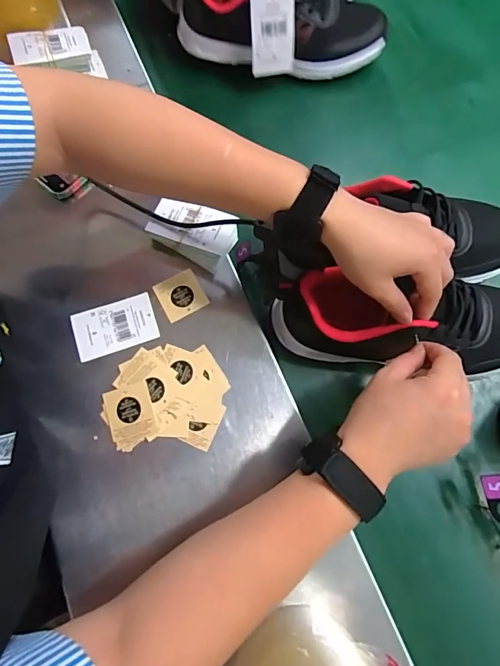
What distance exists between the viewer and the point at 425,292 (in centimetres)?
32.0

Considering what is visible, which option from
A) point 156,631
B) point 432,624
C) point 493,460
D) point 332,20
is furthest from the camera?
point 332,20

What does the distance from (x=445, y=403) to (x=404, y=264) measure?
10.1 cm

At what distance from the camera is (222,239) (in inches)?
15.91

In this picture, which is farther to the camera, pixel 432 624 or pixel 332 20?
pixel 332 20

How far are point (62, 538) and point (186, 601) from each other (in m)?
0.146

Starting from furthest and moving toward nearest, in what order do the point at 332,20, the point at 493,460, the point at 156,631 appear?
the point at 332,20, the point at 493,460, the point at 156,631

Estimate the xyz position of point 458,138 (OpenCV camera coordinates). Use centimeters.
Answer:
(25.8, -24.2, 49.8)

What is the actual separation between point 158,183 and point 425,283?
0.215m

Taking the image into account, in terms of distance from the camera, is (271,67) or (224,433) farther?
(271,67)

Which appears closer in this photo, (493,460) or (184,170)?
(184,170)

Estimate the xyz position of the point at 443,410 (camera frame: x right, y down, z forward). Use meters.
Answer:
(0.129, 0.051, 0.280)

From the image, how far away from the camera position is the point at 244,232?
422mm

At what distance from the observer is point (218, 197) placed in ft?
0.959

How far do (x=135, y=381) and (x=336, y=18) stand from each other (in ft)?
1.561

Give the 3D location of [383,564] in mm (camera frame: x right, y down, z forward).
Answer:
(117, 202, 373)

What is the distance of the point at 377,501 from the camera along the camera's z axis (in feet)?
0.943

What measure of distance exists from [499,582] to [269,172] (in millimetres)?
406

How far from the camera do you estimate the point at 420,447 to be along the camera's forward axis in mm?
285

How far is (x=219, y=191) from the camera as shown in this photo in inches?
11.27

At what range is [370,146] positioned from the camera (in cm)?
50.6

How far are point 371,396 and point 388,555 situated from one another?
0.583ft

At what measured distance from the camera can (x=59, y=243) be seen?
0.793m
